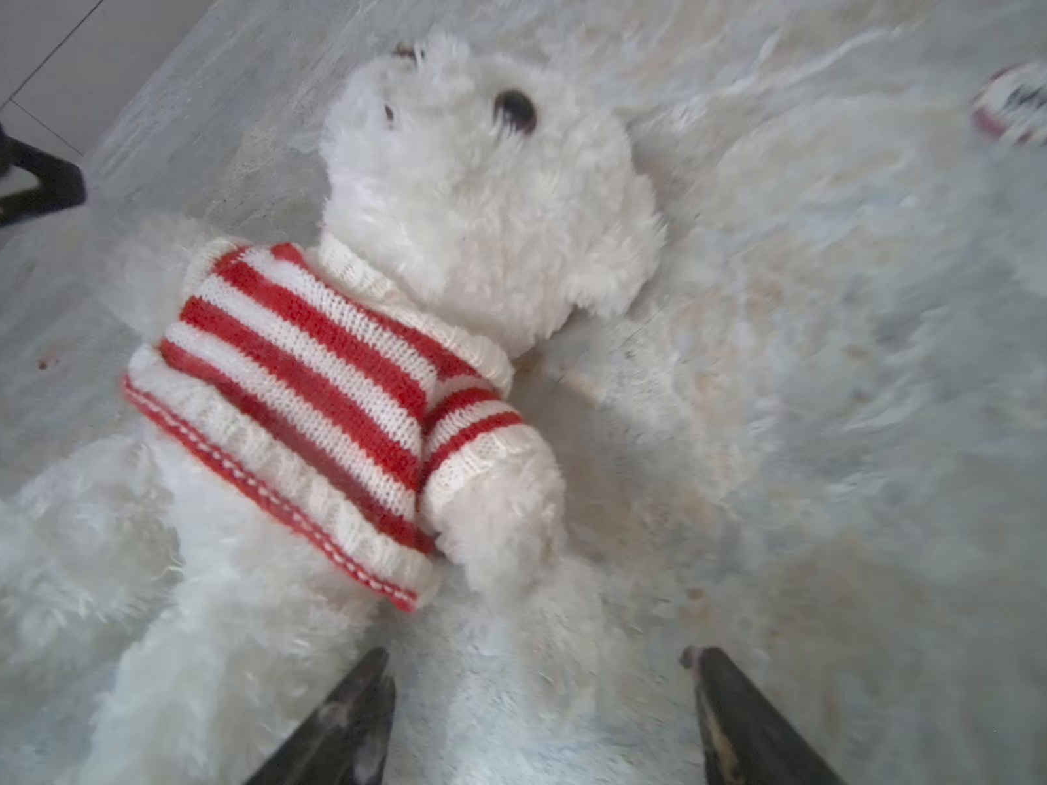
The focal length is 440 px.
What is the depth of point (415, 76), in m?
0.146
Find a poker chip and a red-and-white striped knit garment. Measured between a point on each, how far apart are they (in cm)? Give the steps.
Poker chip: at (1040, 99), depth ≈ 18.6 cm
Red-and-white striped knit garment: at (317, 399), depth ≈ 13.9 cm
Gap across the image ≈ 30.4 cm
Depth gap = 18.6 - 13.9 = 4.7 cm
Total distance = √(gap across the image² + depth gap²) = √(30.4² + 4.7²) = 30.8 cm
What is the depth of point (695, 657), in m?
0.154
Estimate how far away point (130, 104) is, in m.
0.456
